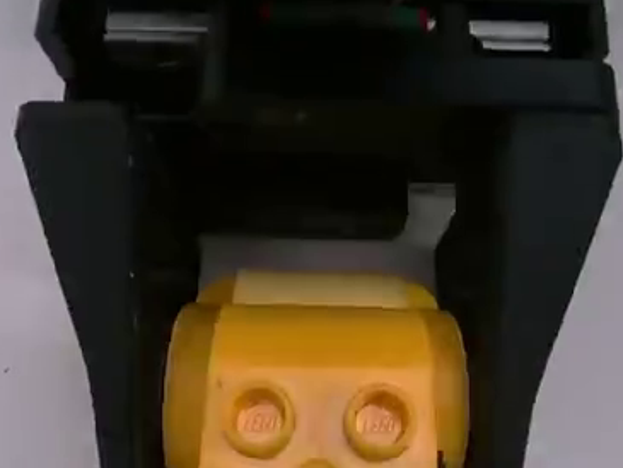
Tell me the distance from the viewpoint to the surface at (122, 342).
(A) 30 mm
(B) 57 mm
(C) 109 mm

C

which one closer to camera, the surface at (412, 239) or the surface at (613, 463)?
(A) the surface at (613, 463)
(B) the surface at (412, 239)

A

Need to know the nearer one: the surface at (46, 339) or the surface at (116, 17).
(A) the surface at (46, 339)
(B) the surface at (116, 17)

B

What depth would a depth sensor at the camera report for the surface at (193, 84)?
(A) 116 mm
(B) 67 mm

A

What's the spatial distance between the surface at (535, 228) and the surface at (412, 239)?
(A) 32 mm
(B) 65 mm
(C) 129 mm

B

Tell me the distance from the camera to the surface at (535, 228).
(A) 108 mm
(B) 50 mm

A

